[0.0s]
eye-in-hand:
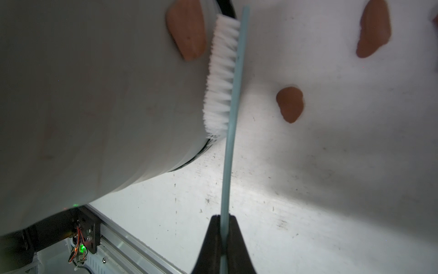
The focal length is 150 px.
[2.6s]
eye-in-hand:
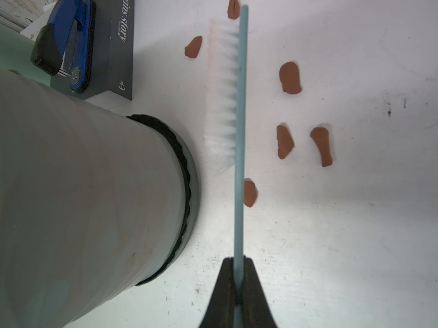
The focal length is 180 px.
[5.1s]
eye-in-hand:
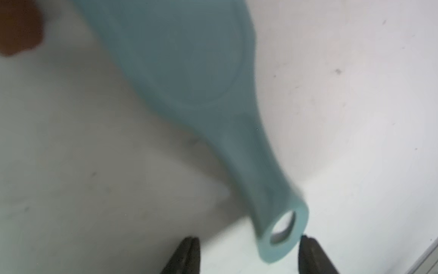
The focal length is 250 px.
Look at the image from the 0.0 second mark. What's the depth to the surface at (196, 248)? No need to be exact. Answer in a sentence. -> Looking through the camera, the surface at (196, 248) is about 19 centimetres away.
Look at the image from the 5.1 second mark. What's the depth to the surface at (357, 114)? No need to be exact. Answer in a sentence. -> Measured from the camera, the surface at (357, 114) is 13 centimetres away.
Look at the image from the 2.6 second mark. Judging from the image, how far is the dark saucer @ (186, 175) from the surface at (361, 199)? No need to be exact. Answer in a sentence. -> The distance separating the dark saucer @ (186, 175) and the surface at (361, 199) is roughly 19 centimetres.
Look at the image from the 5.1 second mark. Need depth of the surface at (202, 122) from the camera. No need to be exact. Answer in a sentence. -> From where the picture was taken, the surface at (202, 122) is about 9 centimetres away.
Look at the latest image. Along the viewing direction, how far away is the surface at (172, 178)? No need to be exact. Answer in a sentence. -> Looking through the camera, the surface at (172, 178) is about 9 centimetres away.
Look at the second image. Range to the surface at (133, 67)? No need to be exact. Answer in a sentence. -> The surface at (133, 67) sits 33 centimetres from the camera.
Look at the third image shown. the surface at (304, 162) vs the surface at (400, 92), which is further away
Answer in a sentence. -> When the surface at (304, 162) and the surface at (400, 92) are compared by camera distance, the farther is the surface at (400, 92).
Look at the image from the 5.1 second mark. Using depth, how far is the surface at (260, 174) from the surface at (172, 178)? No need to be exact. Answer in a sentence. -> The Euclidean distance from the surface at (260, 174) to the surface at (172, 178) measures 4 centimetres.
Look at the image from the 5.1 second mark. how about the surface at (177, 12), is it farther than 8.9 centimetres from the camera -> No.
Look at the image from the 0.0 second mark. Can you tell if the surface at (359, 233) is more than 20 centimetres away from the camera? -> No.
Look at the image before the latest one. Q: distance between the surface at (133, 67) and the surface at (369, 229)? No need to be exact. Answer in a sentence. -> Measured in 3D, the distance from the surface at (133, 67) to the surface at (369, 229) is 39 centimetres.
